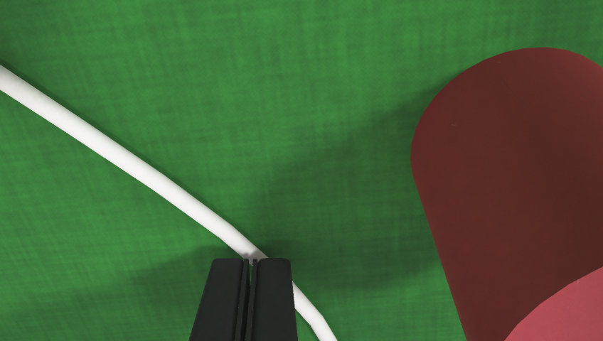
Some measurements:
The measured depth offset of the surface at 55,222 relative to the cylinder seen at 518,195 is five centimetres.
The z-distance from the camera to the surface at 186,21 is ten centimetres.
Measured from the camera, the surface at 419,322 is fifteen centimetres away.
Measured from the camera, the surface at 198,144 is twelve centimetres away.
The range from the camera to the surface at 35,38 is ten centimetres.
